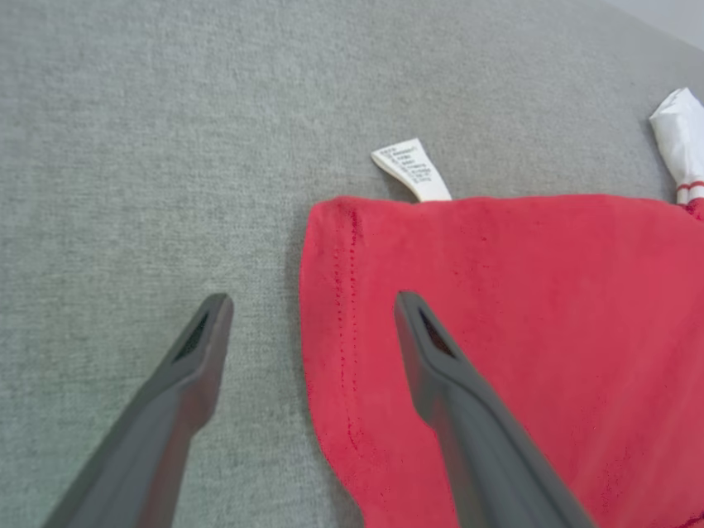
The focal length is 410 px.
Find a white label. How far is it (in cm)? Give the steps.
Position in the image: (401, 160)
Opposite edges: (393, 145), (427, 201)
Apparent size = √((427 − 393)² + (201 − 145)²) = 66 px
Physical size ≈ 2.8 cm
Distance from the camera = focal length × physical size ÷ apparent size = 410 × 2.8 ÷ 66 = 17.4 cm
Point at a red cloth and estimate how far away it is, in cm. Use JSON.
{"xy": [604, 298], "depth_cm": 17.8}
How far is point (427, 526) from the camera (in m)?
0.12
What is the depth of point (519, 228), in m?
0.17
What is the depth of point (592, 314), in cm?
17.3
